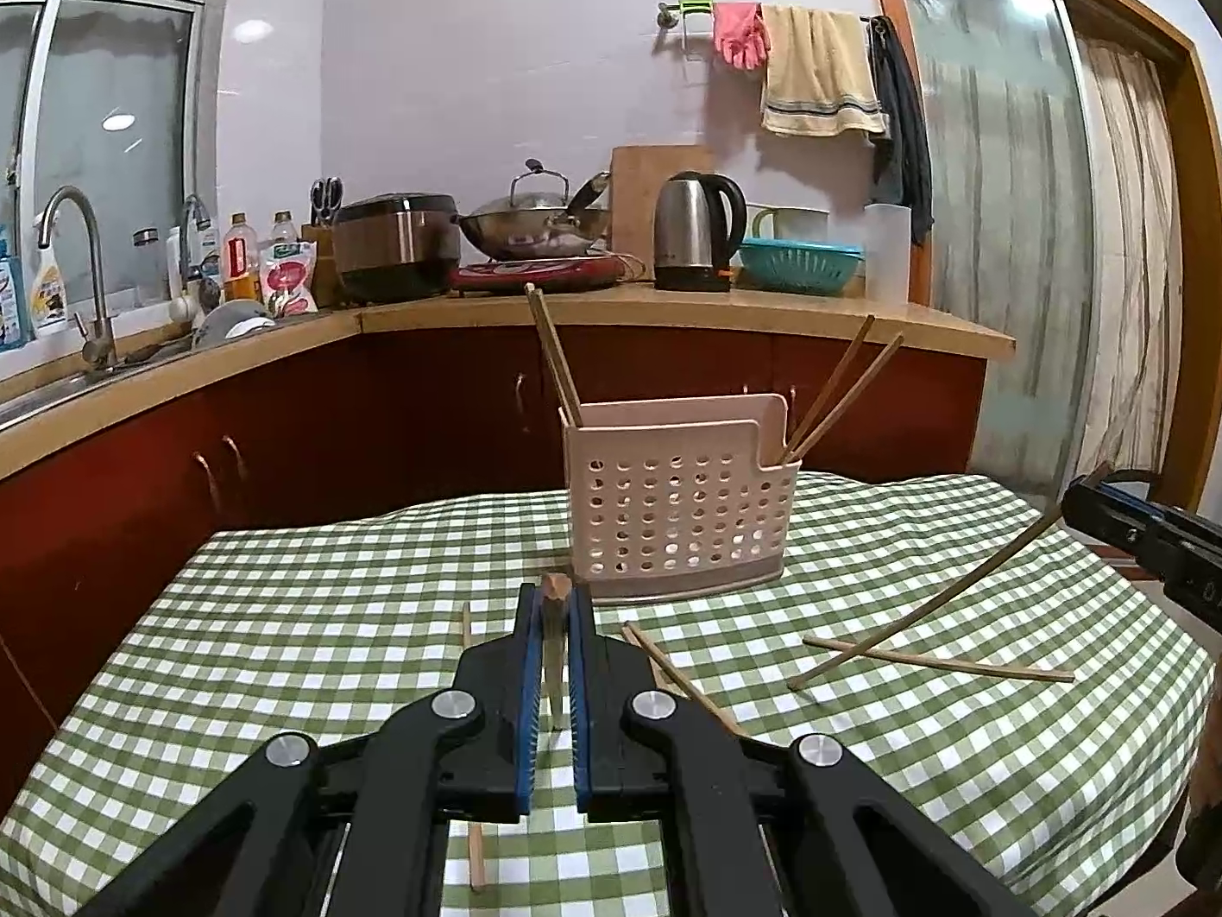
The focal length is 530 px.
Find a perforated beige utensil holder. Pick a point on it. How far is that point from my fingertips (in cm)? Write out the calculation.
Where the fingertips would meet: pixel (555, 610), depth ≈ 13.1 cm
Perforated beige utensil holder: pixel (677, 491), depth ≈ 37.4 cm
Ahead = object depth - fingertip depth = 37.4 - 13.1 = 24.3 cm
Right of the fingertips ≈ 8.7 cm
Down from the fingertips ≈ -2.0 cm
Straight-line distance = sqrt(ahead^2 + right^2 + down^2) = sqrt(24.3^2 + 8.7^2 + (-2.0)^2) = 25.9 cm
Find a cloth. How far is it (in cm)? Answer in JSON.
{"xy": [816, 90], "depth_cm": 87.8}
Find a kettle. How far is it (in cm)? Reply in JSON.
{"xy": [696, 237], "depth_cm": 87.8}
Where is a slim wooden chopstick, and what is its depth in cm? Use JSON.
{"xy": [826, 643], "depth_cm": 33.5}
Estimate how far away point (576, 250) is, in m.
1.006
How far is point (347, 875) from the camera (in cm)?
4.0
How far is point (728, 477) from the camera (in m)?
0.374
